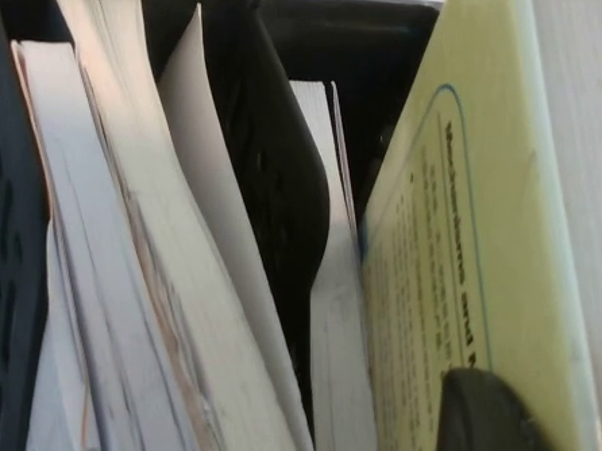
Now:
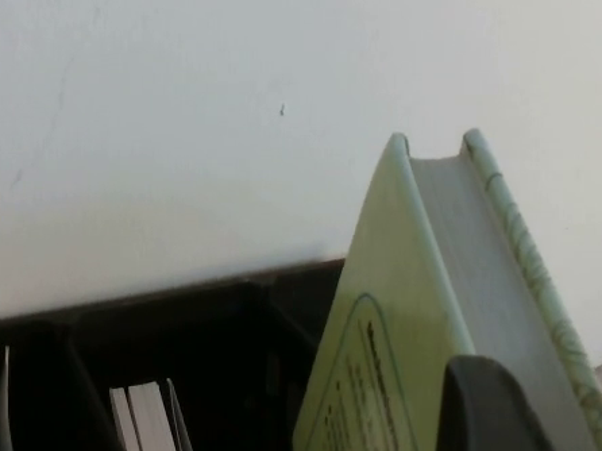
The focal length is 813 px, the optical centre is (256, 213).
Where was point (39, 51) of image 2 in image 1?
out of view
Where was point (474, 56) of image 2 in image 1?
out of view
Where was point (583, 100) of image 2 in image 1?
out of view
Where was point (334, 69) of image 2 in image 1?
out of view
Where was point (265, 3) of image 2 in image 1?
out of view
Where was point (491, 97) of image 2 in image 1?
out of view
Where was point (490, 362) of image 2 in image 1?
on the gripper
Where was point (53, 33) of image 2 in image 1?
out of view
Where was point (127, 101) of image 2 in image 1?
out of view
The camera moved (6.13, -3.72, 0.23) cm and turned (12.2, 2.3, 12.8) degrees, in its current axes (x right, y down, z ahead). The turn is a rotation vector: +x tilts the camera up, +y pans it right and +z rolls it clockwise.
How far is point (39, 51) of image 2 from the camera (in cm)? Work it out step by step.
Match in image 1: out of view, so can't triangulate
Estimated depth ≈ 26.1 cm
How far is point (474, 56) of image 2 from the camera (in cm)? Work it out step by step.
Match in image 1: out of view, so can't triangulate
Estimated depth ≈ 38.0 cm
